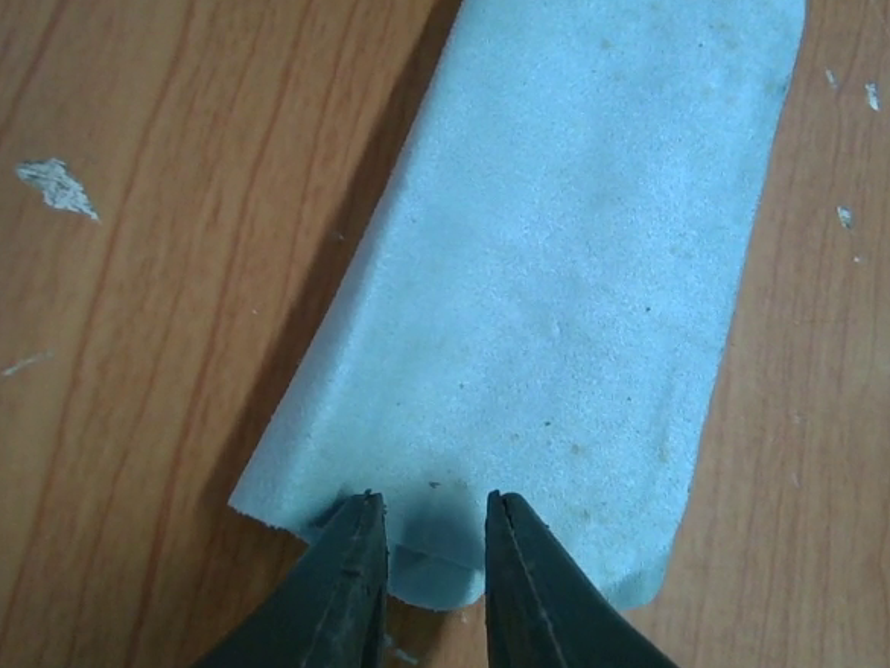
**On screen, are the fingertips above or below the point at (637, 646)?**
above

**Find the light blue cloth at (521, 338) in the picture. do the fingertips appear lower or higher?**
lower

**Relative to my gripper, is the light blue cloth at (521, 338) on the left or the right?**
right

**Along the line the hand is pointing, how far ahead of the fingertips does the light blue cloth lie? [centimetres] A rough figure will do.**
about 2 centimeters

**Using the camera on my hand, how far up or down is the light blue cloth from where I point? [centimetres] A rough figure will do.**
up 2 centimeters

